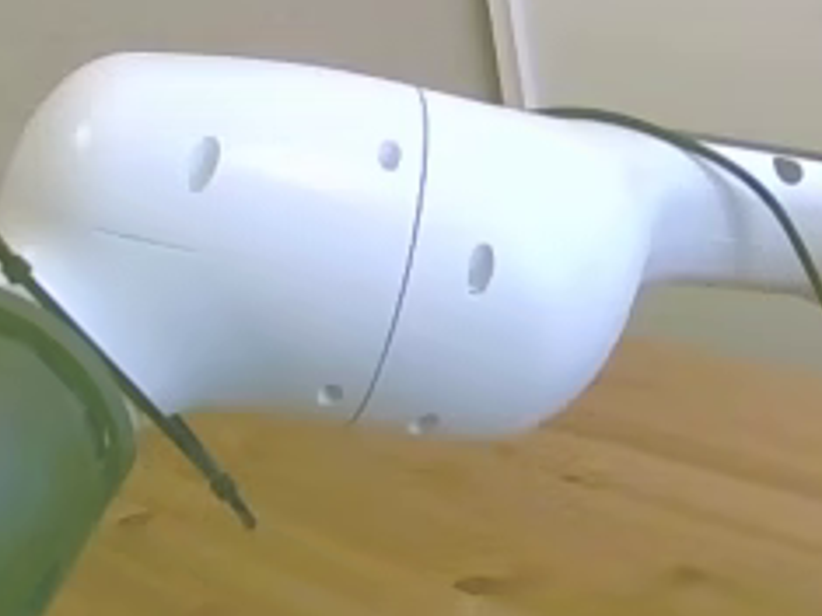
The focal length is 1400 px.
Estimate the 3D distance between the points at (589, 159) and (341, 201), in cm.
8.5
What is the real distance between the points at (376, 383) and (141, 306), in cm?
7.1
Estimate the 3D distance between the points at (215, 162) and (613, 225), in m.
0.120
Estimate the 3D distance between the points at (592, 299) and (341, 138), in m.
0.088
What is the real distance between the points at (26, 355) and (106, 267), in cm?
3.6
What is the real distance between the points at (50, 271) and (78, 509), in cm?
6.4
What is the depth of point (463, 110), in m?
0.424
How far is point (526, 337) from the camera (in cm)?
40.6
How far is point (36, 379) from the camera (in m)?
0.348
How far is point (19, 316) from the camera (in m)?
0.351
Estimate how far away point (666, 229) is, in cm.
52.6
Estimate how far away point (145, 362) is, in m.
0.385
